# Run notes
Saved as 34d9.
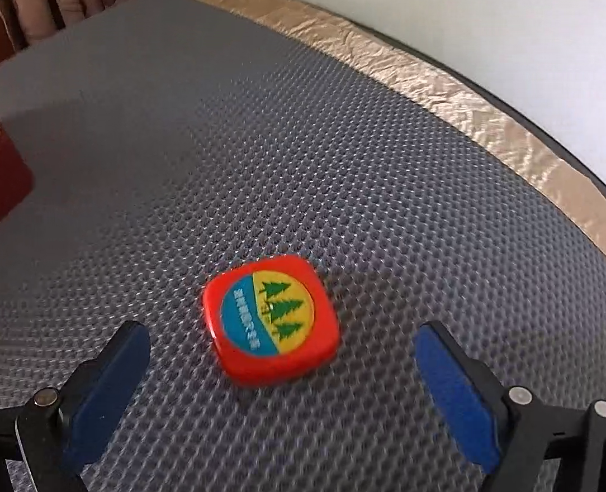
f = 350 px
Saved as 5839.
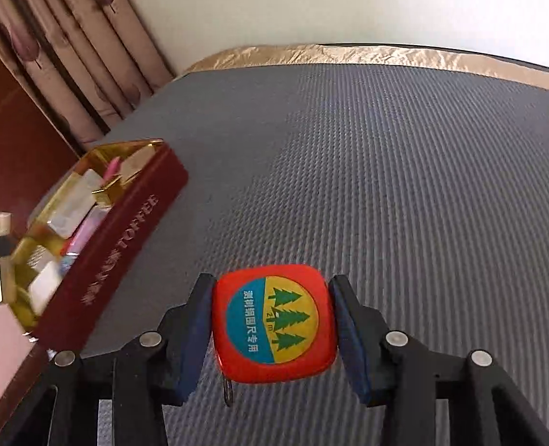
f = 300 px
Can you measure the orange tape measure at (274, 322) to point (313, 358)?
1.8 cm
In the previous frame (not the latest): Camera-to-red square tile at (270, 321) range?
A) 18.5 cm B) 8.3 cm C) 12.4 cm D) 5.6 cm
C
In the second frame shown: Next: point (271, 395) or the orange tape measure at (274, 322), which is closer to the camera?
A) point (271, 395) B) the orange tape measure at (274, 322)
B
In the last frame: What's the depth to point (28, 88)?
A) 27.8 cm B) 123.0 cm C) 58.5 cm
C
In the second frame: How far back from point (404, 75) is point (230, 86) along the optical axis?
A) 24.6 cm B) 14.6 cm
B
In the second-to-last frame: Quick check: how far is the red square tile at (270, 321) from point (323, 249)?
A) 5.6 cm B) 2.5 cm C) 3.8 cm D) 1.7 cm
A
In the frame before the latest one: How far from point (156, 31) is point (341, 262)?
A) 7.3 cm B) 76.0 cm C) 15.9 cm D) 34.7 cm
D
